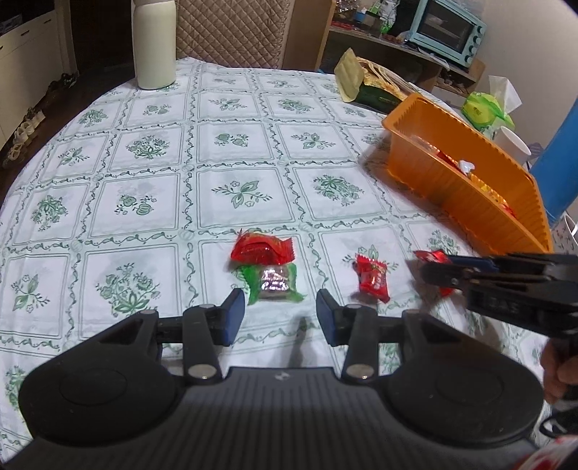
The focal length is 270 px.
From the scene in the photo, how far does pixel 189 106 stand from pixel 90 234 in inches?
8.77

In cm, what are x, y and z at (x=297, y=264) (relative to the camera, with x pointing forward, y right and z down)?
(21.3, 1.2, 2.9)

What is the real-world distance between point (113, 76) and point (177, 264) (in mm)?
2661

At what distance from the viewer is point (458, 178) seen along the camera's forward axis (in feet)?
0.76

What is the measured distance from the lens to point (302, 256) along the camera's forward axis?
218 millimetres

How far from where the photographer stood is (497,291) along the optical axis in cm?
11.5

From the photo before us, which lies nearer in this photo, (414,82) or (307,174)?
(307,174)

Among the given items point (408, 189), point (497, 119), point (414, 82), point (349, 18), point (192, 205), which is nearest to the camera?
point (192, 205)

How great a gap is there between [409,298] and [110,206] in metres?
0.28

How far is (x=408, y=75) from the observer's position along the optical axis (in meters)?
1.04

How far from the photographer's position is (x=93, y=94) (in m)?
1.65

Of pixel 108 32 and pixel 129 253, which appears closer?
pixel 129 253

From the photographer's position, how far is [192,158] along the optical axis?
0.880 feet

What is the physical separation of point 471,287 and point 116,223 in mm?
276

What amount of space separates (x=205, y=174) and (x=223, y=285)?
119mm

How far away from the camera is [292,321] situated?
18.4 cm

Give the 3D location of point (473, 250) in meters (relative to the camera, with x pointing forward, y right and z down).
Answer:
(0.260, 0.226, 0.026)

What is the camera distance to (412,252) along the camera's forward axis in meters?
0.24

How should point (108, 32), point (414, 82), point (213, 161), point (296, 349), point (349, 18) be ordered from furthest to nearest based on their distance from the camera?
1. point (108, 32)
2. point (414, 82)
3. point (349, 18)
4. point (213, 161)
5. point (296, 349)

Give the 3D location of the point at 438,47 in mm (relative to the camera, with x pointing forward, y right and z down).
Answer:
(870, 716, -830)

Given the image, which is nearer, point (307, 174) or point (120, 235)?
point (120, 235)

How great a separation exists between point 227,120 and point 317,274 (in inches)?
8.91

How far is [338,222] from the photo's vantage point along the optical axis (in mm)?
247
